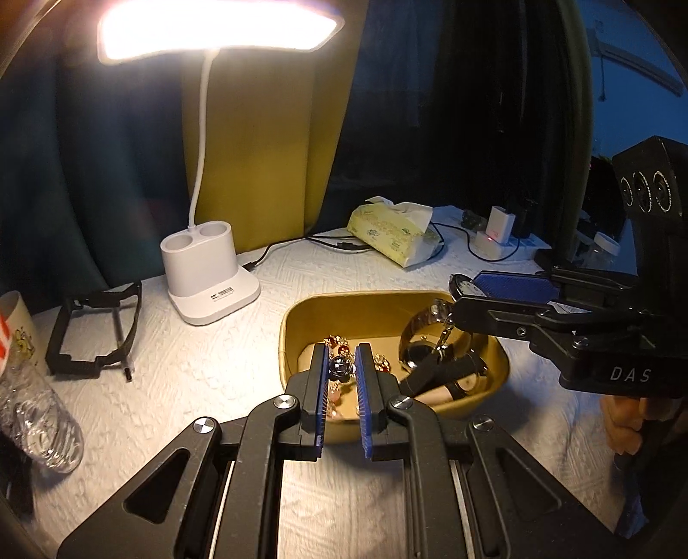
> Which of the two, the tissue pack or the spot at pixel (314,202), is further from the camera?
the spot at pixel (314,202)
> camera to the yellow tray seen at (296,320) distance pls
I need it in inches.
Its depth is about 8.1 inches.
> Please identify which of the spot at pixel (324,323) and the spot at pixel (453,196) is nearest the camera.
The spot at pixel (324,323) sits closer.
